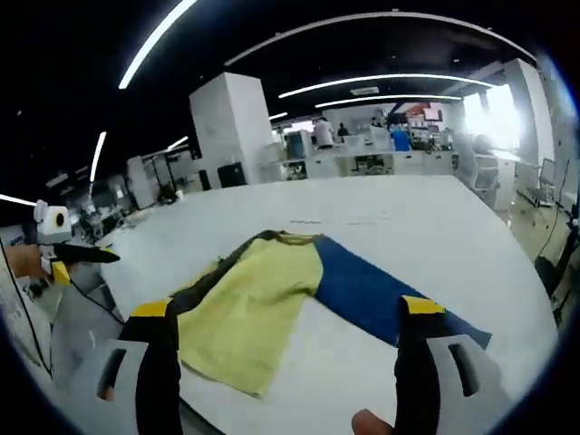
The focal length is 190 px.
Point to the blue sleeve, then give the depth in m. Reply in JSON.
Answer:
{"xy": [381, 294], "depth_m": 0.276}

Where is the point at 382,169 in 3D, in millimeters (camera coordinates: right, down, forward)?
(2378, -1204, 4181)

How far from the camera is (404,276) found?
29.9 cm

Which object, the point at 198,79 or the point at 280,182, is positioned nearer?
the point at 280,182

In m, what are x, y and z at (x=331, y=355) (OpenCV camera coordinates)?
(0.061, 0.185, 0.204)

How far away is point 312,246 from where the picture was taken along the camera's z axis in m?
0.47

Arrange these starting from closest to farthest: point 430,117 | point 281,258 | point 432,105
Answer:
point 281,258, point 430,117, point 432,105

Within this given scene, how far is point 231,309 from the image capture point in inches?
12.49

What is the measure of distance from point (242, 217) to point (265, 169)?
270.7 cm

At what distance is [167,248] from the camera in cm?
64.7

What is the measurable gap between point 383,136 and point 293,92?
12.006 feet

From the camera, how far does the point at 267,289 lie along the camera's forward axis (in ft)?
1.08

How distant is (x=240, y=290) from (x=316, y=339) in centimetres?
18.2

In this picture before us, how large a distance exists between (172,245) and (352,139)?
89.18 inches

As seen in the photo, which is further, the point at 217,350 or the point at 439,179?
the point at 439,179

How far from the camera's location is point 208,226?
780 mm

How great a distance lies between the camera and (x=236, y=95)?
2.67m

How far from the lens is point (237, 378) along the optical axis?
0.19 m
